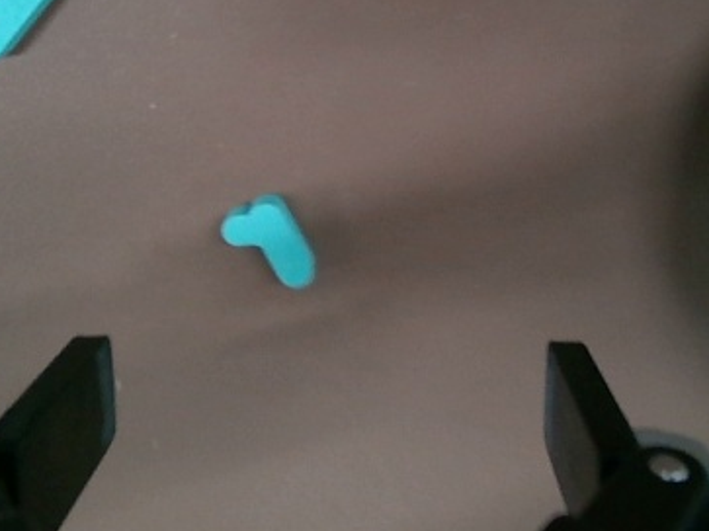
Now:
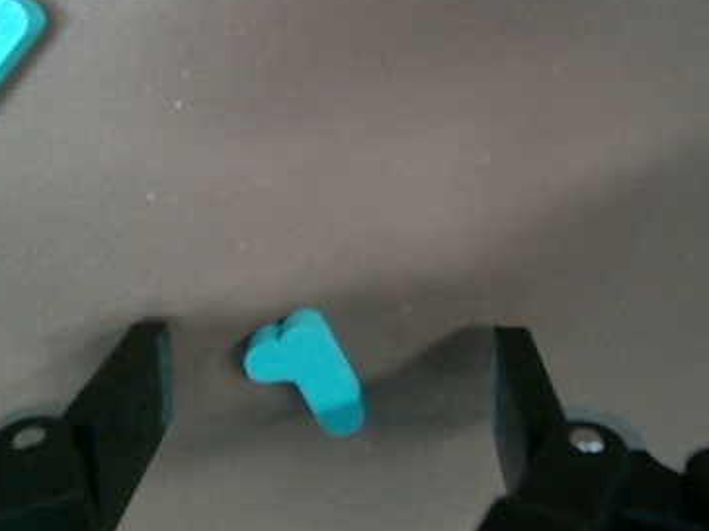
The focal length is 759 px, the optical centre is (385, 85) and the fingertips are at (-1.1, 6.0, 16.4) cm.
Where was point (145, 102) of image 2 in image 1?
[148, 33]
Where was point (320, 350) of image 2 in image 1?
[279, 221]
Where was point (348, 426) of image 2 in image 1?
[302, 280]
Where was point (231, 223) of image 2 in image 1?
[213, 127]
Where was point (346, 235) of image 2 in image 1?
[302, 137]
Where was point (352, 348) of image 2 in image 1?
[306, 223]
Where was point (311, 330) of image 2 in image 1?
[274, 210]
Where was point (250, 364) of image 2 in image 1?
[226, 230]
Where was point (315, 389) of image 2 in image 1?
[276, 253]
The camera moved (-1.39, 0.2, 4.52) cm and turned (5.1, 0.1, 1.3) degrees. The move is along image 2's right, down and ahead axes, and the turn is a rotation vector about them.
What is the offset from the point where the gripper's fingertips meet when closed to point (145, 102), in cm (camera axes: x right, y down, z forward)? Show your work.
In image 1: (148, 33)
Lens distortion: small
Without the rotation = (148, 33) rotated by (-5.1, -0.1, -1.3) degrees = (147, 106)
Parallax in y = 106 - 102 = 4 px, too small to triangulate
Depth ≈ 14.4 cm
Right of the camera = (x - centre x) * depth / focal length = (145 - 385) * 14.4 / 759 = -4.6 cm
Down from the camera = (y - centre y) * depth / focal length = (102 - 85) * 14.4 / 759 = 0.3 cm
Offset = (right, down, depth) - fingertips = (-4.6, 0.3, 14.4) - (-1.1, 6.0, 16.4) = (-3.5, -5.7, -2.0) cm
Would the fingertips close on that exact spot? no
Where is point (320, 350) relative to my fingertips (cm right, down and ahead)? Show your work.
In image 1: (279, 221)
Lens distortion: small
Without the rotation = (279, 221) rotated by (-5.1, -0.1, -1.3) degrees = (279, 295)
Parallax in y = 295 - 350 = -55 px
Pixels from centre = 295 - 85 = 210 px
Depth = (focal length * move down - pixels from centre * move ahead) / parallax = (759 * 0.2 - 210 * 4.52) / (-55) = (151.8 - 949.2) / (-55) = -797.4 / (-55) = 14.5 cm
Right of the camera = (x - centre x) * depth / focal length = (320 - 385) * 14.5 / 759 = -1.2 cm
Down from the camera = (y - centre y) * depth / focal length = (350 - 85) * 14.5 / 759 = 5.1 cm
Offset = (right, down, depth) - fingertips = (-1.2, 5.1, 14.5) - (-1.1, 6.0, 16.4) = (-0.1, -0.9, -1.9) cm
Would the fingertips close on that exact spot? maybe
